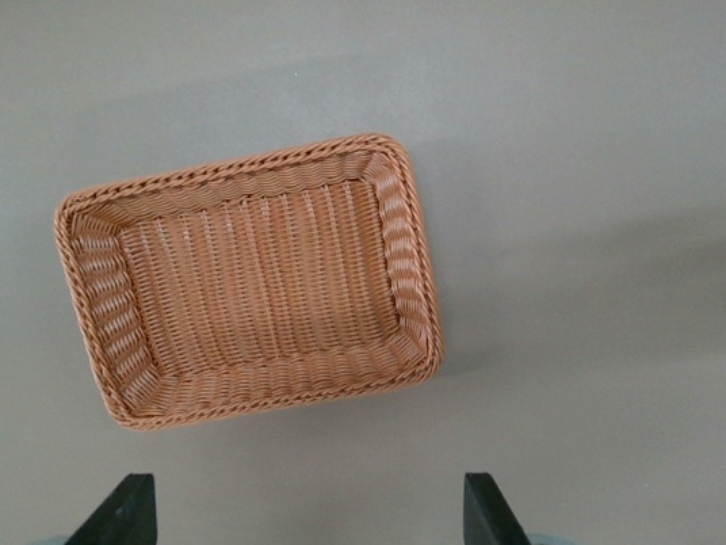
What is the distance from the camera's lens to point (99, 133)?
536mm

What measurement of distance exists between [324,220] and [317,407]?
0.208 meters

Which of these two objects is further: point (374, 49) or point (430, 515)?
point (430, 515)

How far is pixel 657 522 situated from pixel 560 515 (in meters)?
0.115

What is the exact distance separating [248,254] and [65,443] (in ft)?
1.013

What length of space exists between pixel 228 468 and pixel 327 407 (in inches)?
5.36

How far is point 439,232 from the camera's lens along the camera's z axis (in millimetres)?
559

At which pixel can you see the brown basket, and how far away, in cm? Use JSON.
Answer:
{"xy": [247, 281], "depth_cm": 55.8}

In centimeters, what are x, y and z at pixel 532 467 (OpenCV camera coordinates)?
(19.4, 22.2, 59.8)

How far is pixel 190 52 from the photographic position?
20.80 inches

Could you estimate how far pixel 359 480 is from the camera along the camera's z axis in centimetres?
59.5

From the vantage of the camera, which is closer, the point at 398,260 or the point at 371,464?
the point at 398,260

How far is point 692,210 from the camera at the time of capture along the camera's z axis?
1.847ft

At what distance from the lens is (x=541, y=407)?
58.8 cm

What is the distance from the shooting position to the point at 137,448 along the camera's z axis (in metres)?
0.584

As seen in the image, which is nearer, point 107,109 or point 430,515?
point 107,109

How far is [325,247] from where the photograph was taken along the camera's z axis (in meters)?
0.556

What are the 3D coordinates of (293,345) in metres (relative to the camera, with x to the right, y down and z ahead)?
(-0.076, 0.079, 0.570)
